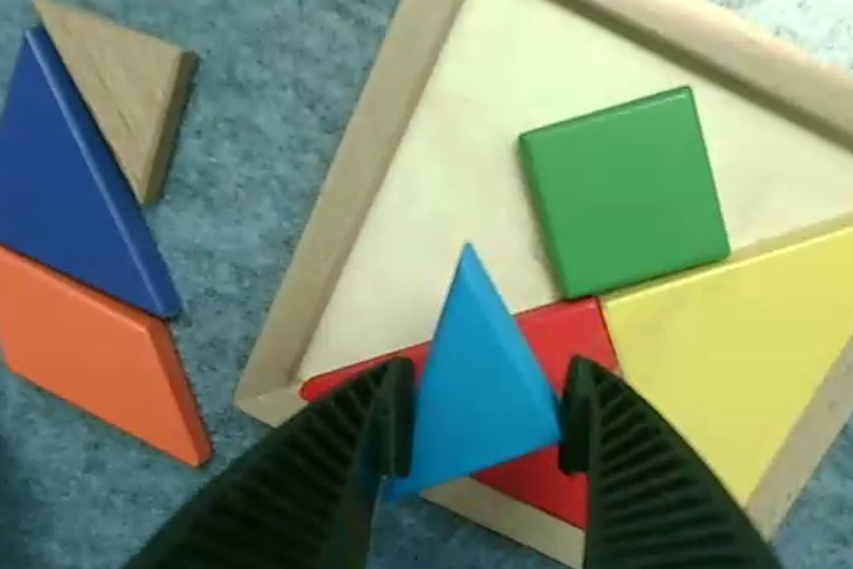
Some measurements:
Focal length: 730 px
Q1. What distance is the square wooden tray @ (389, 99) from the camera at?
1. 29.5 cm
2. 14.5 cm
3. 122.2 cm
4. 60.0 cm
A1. 2

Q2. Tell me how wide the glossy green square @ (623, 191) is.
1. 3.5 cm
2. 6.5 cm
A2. 1

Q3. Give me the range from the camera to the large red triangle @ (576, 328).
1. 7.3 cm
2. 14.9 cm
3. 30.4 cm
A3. 2

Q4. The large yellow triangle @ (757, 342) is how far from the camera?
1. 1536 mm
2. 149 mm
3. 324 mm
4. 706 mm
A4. 2

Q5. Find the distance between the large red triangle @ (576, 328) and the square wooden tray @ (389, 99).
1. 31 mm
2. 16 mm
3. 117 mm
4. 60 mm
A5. 4

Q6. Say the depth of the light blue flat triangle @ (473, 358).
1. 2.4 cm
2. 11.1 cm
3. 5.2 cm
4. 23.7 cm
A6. 2

